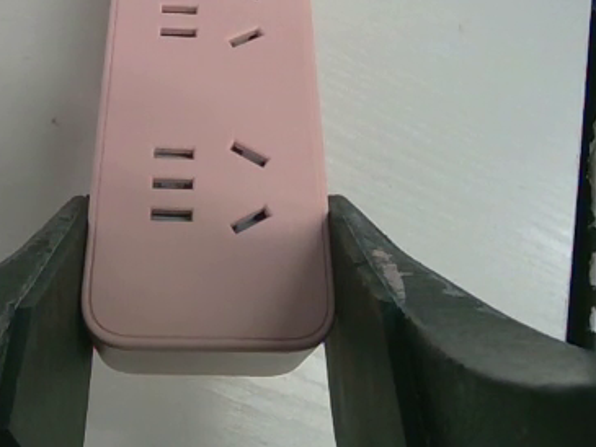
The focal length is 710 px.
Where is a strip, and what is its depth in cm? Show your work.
Location: (208, 56)
Endpoints: (106, 53), (314, 53)
Apparent size = 314 − 106 = 208 px
Actual size ≈ 4.3 cm
Distance = focal length × actual size / apparent size = 710 × 4.3 / 208 = 14.7 cm
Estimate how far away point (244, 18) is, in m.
0.15
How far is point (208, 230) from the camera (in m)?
0.12
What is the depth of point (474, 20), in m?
0.25
